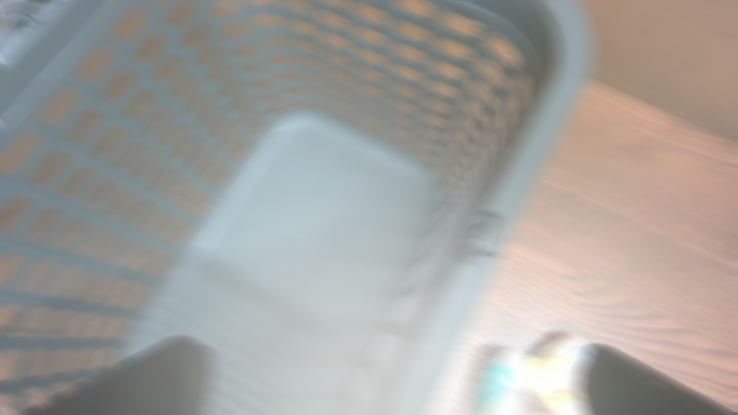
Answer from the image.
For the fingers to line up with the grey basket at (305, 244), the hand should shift 9.9 cm to the left.
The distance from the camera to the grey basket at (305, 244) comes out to 45.6 cm.
